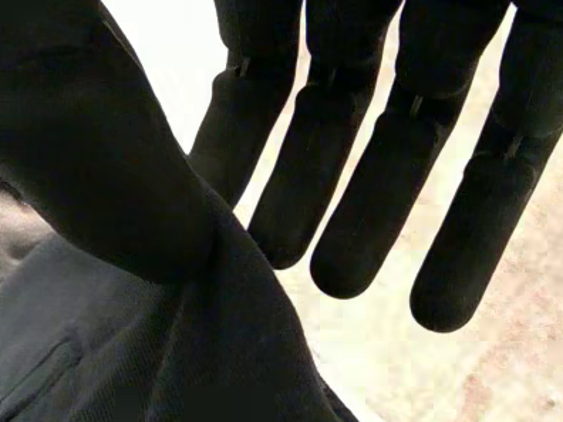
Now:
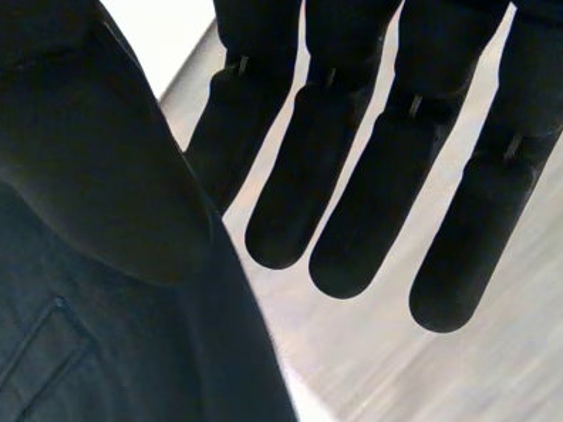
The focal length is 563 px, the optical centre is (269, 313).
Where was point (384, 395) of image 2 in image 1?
[449, 405]
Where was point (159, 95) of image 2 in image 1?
hidden
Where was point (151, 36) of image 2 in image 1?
[190, 85]
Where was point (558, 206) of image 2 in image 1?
out of view
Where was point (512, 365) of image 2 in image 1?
out of view
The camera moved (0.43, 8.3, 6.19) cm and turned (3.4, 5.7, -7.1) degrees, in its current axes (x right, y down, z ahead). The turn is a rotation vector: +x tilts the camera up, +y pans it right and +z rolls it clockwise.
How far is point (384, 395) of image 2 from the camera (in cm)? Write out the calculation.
In image 1: (449, 405)
Lens distortion: small
With the camera's turn undone = (449, 405) rotated by (-3.4, -5.7, 7.1) degrees = (376, 455)
Shift in y = 455 - 395 = 60 px
Pixels from centre = 455 - 313 = 142 px
Depth = (focal length × move down - pixels from centre × move ahead) / shift = (563 × 8.3 - 142 × 6.19) / 60 = (4672.9 - 878.98) / 60 = 3793.92 / 60 = 63.2 cm
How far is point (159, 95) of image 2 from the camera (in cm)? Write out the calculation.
In image 1: hidden, so can't triangulate
Depth by eye ≈ 88.6 cm
